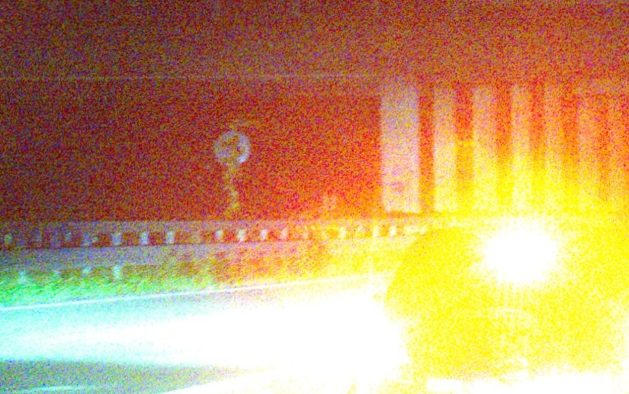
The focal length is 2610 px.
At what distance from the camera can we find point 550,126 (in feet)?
259

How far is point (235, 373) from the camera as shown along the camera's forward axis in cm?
2446

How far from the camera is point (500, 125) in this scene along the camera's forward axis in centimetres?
7395

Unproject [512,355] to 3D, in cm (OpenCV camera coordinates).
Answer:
(82, 65, 1084)

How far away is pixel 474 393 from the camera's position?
10755 mm

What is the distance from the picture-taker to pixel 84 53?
214 ft

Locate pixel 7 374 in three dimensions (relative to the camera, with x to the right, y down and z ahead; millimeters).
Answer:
(-2739, 1574, 23442)

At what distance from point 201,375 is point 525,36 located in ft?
139

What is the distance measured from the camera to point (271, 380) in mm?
23420

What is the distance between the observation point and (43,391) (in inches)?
851

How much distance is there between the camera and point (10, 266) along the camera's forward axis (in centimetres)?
3743

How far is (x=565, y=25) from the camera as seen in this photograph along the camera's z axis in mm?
65774

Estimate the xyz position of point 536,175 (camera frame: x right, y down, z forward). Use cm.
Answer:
(668, -65, 7860)

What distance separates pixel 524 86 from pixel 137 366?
5471 cm

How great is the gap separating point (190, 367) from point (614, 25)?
4168cm

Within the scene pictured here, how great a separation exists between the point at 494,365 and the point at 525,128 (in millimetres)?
68262
